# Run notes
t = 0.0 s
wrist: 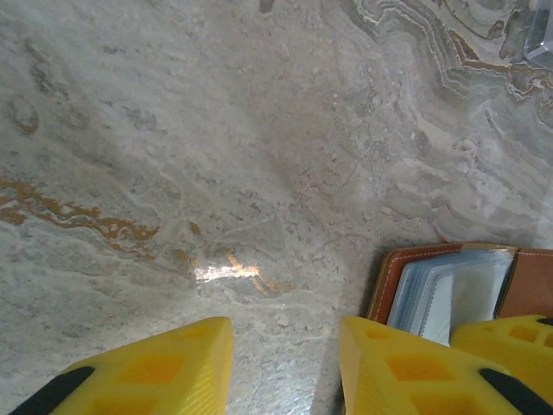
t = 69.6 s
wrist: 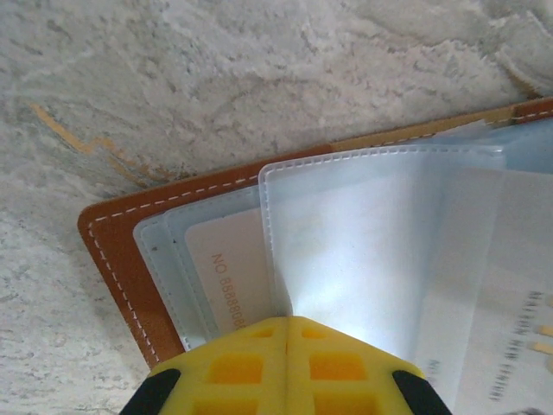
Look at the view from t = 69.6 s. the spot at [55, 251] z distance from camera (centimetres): 8
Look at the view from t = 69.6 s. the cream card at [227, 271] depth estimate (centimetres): 8
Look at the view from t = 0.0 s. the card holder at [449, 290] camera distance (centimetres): 15
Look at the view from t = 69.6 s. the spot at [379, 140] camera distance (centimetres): 8
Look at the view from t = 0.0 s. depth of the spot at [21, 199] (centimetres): 8
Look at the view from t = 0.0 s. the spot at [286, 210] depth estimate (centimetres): 11
